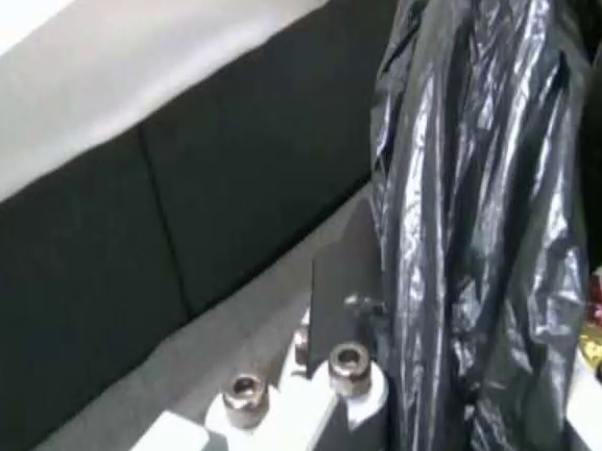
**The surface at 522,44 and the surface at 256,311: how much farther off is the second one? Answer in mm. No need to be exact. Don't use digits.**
two hundred thirty-five millimetres

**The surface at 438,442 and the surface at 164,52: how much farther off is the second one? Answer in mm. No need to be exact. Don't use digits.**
one hundred twenty-six millimetres

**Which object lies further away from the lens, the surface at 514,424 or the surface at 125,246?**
the surface at 125,246

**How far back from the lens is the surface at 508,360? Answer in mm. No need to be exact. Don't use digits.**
eighty-six millimetres

